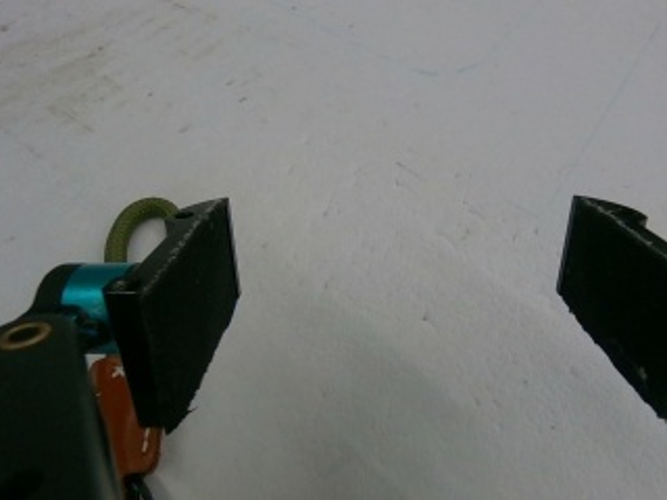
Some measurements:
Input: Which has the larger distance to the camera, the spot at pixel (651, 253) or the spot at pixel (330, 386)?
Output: spot at pixel (330, 386)
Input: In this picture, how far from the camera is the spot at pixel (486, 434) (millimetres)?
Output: 135
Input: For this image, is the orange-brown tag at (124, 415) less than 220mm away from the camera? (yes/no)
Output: Yes.
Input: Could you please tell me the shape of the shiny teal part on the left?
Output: Roughly cylindrical
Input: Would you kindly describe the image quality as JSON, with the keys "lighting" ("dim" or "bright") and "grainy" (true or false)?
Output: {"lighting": "dim", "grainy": true}
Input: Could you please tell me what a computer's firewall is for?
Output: Blocking unwanted network traffic
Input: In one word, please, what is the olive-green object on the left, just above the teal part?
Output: Cord
